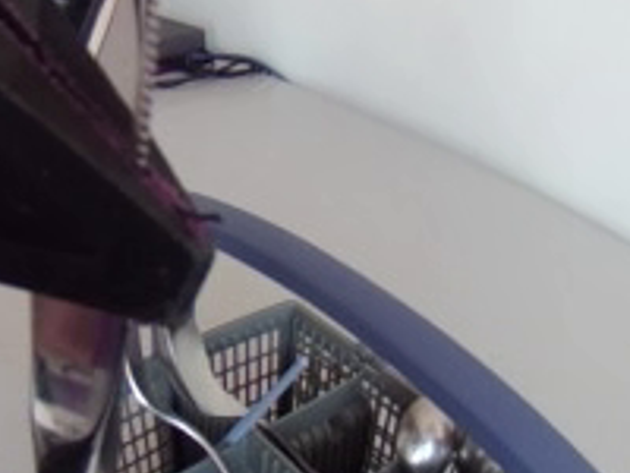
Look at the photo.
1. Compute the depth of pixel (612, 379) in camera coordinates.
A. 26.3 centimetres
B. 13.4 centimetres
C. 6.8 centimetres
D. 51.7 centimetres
D
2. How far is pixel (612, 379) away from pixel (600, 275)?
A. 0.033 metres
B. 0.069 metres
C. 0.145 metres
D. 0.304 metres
C
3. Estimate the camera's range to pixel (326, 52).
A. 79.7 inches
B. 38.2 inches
B
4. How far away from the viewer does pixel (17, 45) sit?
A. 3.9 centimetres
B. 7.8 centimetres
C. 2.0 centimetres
B
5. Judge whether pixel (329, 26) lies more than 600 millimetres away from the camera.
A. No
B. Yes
B
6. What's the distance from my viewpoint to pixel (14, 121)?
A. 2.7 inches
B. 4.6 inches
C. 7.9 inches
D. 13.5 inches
A
